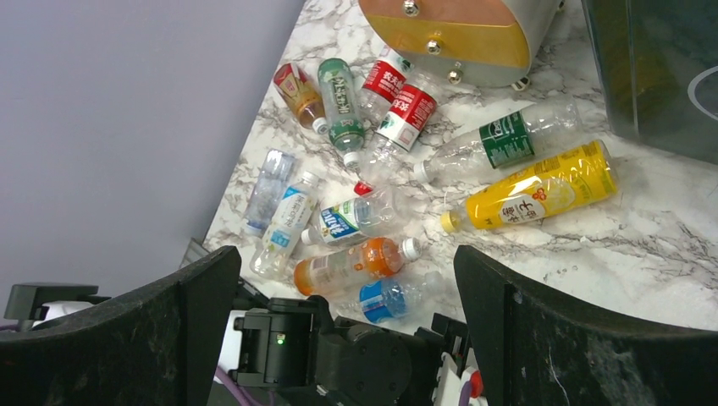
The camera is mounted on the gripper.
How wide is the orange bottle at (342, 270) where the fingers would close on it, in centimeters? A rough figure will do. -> 6 centimeters
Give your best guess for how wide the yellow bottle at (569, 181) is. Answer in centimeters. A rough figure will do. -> 6 centimeters
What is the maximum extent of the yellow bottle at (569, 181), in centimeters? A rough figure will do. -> 21 centimeters
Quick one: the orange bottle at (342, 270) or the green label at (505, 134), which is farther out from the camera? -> the orange bottle
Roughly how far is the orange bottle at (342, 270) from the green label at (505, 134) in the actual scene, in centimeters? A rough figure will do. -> 30 centimeters
